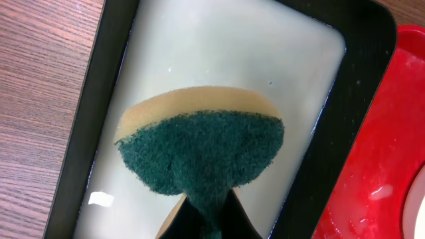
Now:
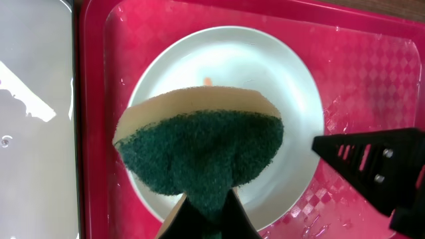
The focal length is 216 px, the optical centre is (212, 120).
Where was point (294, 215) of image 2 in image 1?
out of view
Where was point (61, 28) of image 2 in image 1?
[330, 59]
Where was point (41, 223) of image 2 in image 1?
[251, 207]
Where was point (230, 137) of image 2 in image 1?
moved
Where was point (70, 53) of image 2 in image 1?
[327, 81]
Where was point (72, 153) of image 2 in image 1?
[295, 161]
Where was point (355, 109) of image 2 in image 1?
out of view
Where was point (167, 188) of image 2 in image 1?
on the gripper
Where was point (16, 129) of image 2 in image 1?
hidden
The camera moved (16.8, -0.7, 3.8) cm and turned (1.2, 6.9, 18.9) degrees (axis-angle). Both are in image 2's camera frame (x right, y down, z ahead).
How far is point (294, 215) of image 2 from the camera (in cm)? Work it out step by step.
Same point in image 1: out of view, so can't triangulate
Estimated depth ≈ 24.2 cm
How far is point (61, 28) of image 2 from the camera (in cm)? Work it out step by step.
Same point in image 1: (330, 59)
Lens distortion: small
Corrected for the turn = (330, 59) rotated by (-1.2, -6.9, -18.9) degrees = (275, 38)
Parallax in x = 275 − 61 = 214 px
Pixels from centre = 275 − 212 = 63 px
Depth = (focal length × move right − pixels from centre × move ahead) ÷ parallax = (216 × 16.8 − 63 × 3.8) ÷ 214 = (3628.8 − 239.4) ÷ 214 = 3389.4 ÷ 214 = 15.8 cm
